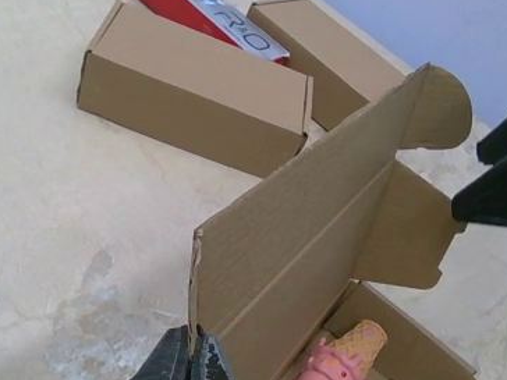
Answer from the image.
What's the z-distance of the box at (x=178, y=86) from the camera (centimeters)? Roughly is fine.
41 centimeters
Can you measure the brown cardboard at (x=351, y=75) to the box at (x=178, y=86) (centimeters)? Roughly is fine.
19 centimeters
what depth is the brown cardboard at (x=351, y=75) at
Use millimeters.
513 millimeters
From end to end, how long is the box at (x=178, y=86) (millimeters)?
177 millimeters
